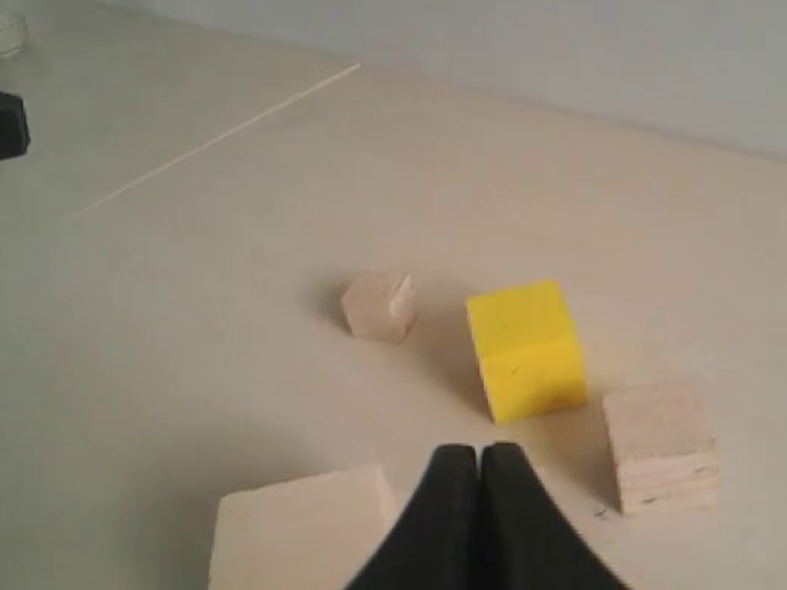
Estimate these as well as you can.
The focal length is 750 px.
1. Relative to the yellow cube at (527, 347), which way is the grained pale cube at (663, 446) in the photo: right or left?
right
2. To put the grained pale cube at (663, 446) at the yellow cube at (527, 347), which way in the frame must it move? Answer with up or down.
up
